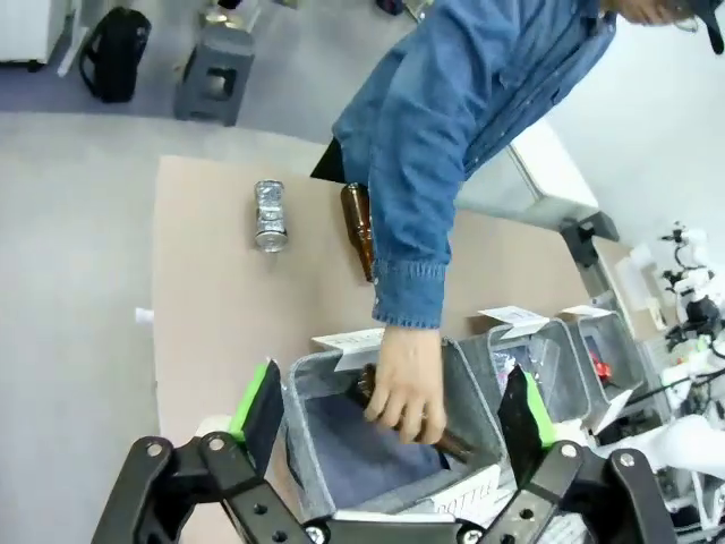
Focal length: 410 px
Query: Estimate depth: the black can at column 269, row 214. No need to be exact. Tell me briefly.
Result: 62 cm, roughly.
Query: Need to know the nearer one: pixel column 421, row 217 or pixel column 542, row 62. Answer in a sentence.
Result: That's pixel column 421, row 217.
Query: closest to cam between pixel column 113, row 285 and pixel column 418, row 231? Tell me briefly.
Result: Closer: pixel column 418, row 231
